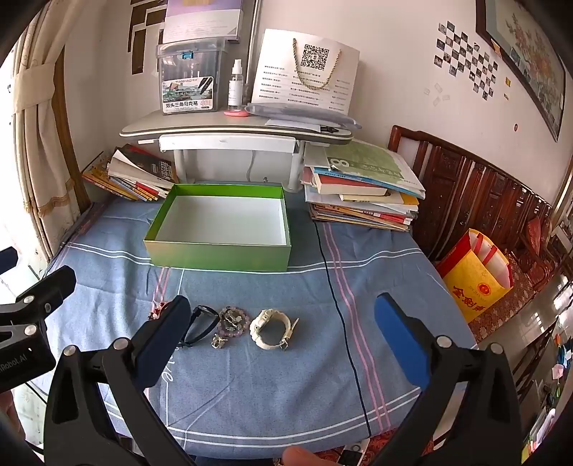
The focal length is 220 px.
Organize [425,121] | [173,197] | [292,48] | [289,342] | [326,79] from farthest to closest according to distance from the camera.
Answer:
1. [425,121]
2. [173,197]
3. [326,79]
4. [292,48]
5. [289,342]

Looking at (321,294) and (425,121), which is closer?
(321,294)

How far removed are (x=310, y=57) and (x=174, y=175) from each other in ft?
1.60

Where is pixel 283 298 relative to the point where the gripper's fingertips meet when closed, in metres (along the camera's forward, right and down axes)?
(0.256, -0.001, 0.080)

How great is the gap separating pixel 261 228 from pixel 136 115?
1.761 ft

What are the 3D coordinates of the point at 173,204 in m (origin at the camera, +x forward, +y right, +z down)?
(0.494, -0.270, -0.070)

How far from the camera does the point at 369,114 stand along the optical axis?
59.0 cm

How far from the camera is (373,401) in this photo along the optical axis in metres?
0.25

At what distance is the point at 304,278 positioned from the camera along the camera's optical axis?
425mm

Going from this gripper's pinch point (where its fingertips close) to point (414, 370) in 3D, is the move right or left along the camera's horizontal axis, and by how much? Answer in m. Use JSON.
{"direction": "right", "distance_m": 0.050}

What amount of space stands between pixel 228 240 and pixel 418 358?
1.457ft

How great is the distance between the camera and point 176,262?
390 millimetres

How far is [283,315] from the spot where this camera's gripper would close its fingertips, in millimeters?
226

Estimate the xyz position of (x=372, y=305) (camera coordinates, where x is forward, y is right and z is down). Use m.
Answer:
(0.387, 0.172, 0.139)

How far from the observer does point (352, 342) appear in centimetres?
32.7

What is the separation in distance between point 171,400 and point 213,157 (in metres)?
0.65

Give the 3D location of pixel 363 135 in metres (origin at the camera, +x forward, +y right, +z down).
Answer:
(0.638, 0.262, -0.320)

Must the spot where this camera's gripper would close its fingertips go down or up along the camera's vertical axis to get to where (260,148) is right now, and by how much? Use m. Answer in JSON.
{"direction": "up", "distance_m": 0.182}

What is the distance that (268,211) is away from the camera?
56.5 centimetres

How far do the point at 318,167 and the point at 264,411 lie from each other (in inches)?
18.11

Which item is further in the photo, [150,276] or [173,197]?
[173,197]

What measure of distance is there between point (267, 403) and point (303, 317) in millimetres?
160

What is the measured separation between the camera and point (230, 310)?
338 mm

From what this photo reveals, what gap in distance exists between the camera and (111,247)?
40.3 centimetres

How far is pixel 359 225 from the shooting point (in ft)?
1.81

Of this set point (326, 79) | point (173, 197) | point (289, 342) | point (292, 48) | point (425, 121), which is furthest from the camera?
point (425, 121)
